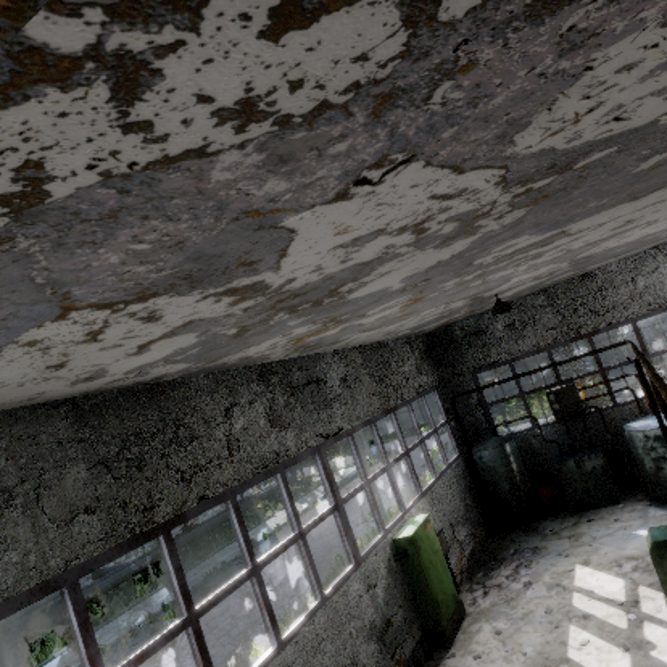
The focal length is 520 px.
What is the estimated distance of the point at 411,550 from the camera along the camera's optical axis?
1105 centimetres

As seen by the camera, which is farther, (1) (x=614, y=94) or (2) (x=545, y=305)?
(2) (x=545, y=305)

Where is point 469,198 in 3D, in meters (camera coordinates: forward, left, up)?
(3.73, -1.01, 0.98)

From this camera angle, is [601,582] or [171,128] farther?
[601,582]

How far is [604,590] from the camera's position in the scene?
1064 cm

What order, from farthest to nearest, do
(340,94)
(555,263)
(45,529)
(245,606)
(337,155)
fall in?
(245,606)
(555,263)
(45,529)
(337,155)
(340,94)

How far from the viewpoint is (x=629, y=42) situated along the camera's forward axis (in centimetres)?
221

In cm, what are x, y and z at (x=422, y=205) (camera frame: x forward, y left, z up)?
(352, -63, 87)

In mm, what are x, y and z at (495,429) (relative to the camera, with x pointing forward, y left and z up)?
(17023, -5526, -3253)

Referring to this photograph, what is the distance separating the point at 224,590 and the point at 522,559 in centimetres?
956

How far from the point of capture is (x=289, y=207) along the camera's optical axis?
278cm

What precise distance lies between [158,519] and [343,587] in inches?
166

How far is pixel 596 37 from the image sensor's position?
6.84 feet

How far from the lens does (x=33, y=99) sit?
4.81ft

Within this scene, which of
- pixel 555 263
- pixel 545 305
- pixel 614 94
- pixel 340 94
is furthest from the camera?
pixel 545 305

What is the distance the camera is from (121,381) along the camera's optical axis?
251 inches

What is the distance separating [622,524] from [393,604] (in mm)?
7292

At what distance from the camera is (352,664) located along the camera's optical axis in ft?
28.5

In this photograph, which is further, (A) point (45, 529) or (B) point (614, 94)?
(A) point (45, 529)

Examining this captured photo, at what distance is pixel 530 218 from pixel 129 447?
18.0ft

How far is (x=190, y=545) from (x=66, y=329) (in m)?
32.9

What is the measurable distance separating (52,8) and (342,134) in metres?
1.19

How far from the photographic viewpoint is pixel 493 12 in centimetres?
171
